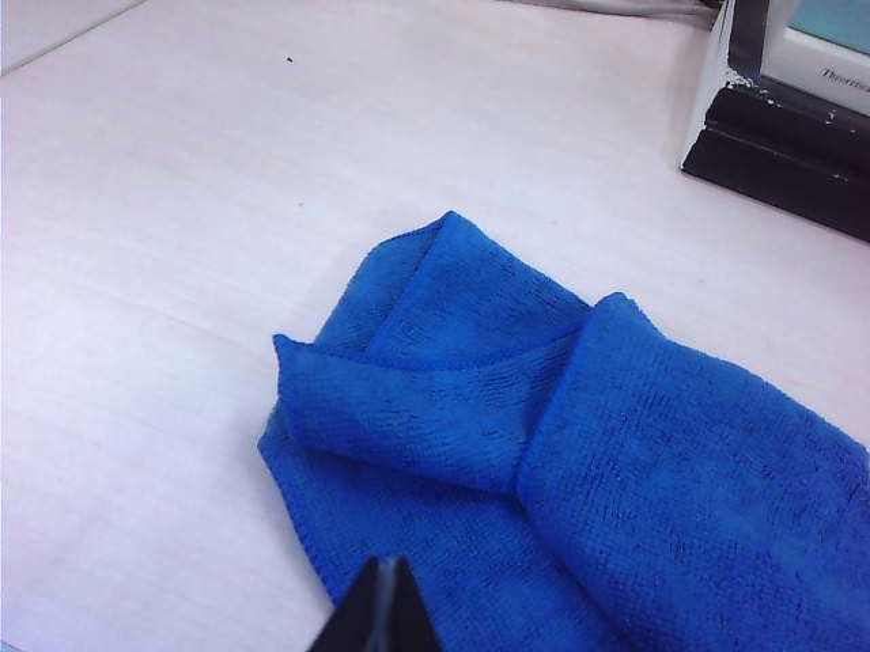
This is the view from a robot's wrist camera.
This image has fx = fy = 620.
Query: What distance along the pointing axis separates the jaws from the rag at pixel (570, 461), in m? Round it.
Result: roughly 0.07 m
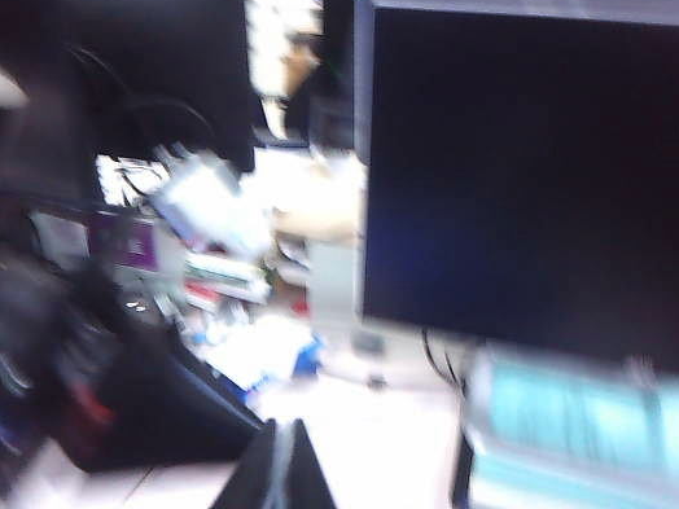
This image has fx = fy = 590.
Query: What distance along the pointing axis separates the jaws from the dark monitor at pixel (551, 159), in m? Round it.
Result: roughly 0.37 m
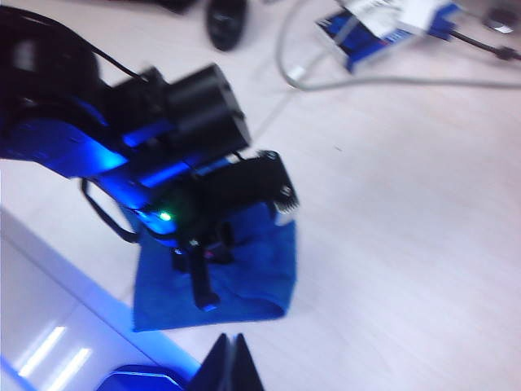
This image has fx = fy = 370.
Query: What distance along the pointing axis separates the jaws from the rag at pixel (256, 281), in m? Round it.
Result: roughly 0.21 m
